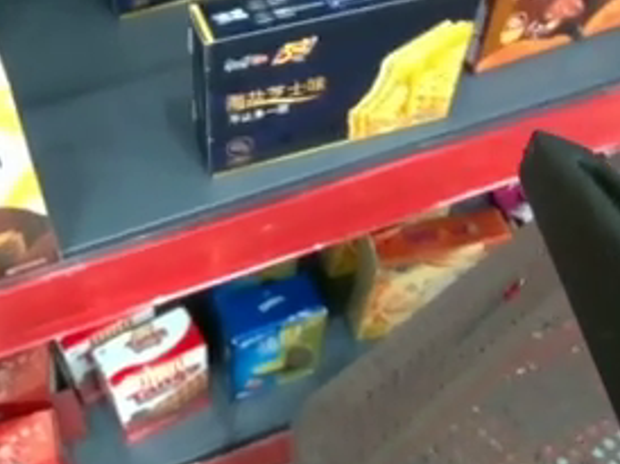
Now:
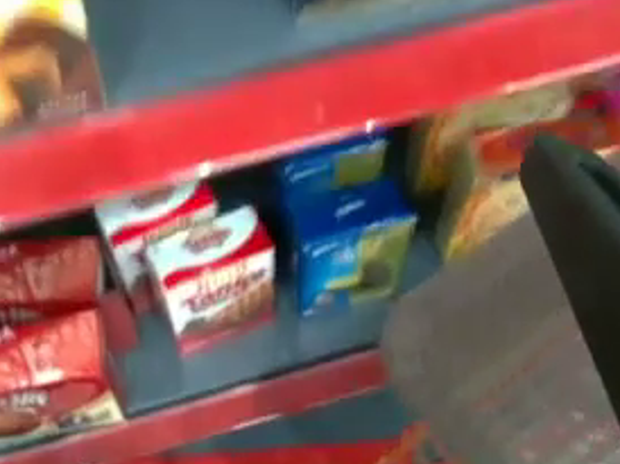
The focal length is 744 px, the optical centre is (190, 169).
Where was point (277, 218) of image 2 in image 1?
[207, 316]
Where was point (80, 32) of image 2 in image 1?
[40, 212]
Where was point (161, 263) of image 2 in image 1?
[107, 363]
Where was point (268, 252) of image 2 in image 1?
[201, 347]
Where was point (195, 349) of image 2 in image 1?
[141, 437]
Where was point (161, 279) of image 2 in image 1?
[108, 377]
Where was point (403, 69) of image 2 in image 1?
[298, 214]
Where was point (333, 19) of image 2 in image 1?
[241, 176]
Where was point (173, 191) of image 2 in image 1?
hidden
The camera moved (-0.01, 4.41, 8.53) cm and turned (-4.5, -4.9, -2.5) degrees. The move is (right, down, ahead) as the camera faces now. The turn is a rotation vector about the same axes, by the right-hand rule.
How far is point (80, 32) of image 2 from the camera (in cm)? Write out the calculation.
In image 1: (40, 212)
Lens distortion: small
Without the rotation = (40, 212) rotated by (4.5, 4.9, 2.5) degrees = (105, 148)
Disparity in y = 148 − 32 = 116 px
Pixels from centre = 148 − 169 = -21 px
Depth = (focal length × move down − pixels from centre × move ahead) / disparity = (744 × 4.41 − (-21) × 8.53) / 116 = (3281.04 − (-179.13)) / 116 = 3460.17 / 116 = 29.8 cm
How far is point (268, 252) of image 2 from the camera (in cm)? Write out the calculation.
In image 1: (201, 347)
Lens distortion: small
Without the rotation = (201, 347) rotated by (4.5, 4.9, 2.5) degrees = (258, 289)
Disparity in y = 289 − 252 = 37 px
Pixels from centre = 289 − 169 = 120 px
Depth = (focal length × move down − pixels from centre × move ahead) / disparity = (744 × 4.41 − 120 × 8.53) / 37 = (3281.04 − 1023.6) / 37 = 2257.44 / 37 = 61.0 cm
